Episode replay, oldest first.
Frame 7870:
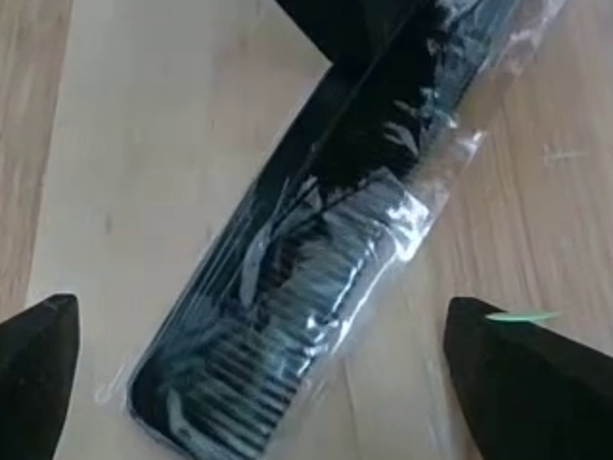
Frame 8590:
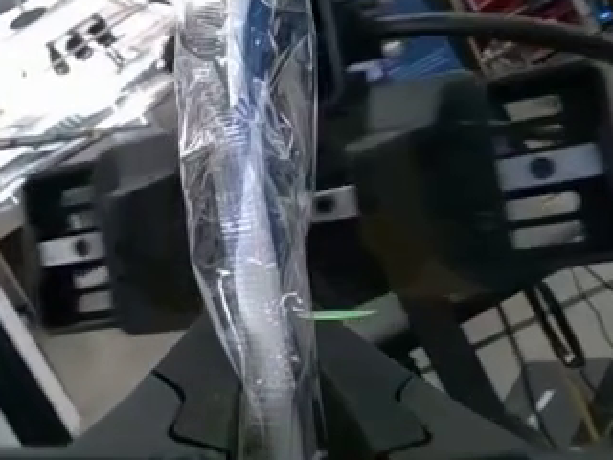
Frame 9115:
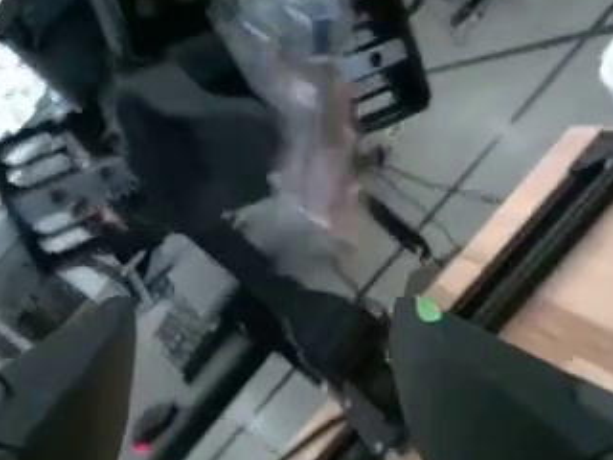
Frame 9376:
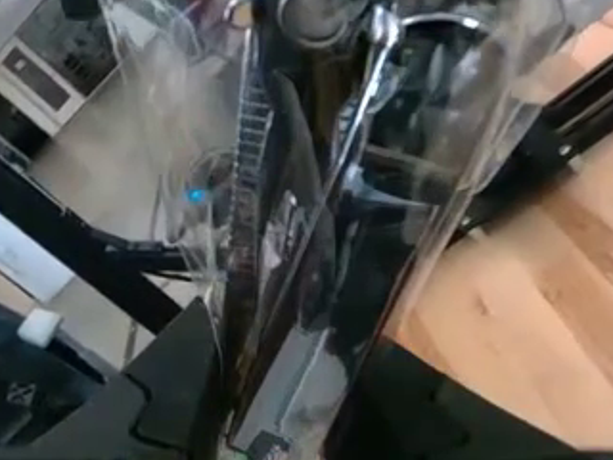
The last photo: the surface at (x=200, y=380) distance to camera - 7.3 cm
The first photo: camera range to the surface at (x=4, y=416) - 7.3 cm
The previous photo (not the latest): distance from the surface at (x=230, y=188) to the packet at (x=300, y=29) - 6.8 cm
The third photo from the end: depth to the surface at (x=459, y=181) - 17.4 cm
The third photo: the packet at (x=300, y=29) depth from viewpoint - 15.8 cm
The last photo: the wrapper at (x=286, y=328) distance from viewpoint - 7.9 cm
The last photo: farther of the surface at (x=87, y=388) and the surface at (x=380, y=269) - the surface at (x=87, y=388)
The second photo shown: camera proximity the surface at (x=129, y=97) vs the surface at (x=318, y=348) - the surface at (x=318, y=348)
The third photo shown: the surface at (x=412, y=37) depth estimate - 26.8 cm
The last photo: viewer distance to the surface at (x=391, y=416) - 7.0 cm
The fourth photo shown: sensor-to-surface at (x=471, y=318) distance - 57.9 cm
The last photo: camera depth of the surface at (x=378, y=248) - 7.3 cm
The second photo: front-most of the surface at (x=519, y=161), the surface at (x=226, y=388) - the surface at (x=226, y=388)
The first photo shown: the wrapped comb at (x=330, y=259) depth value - 12.6 cm
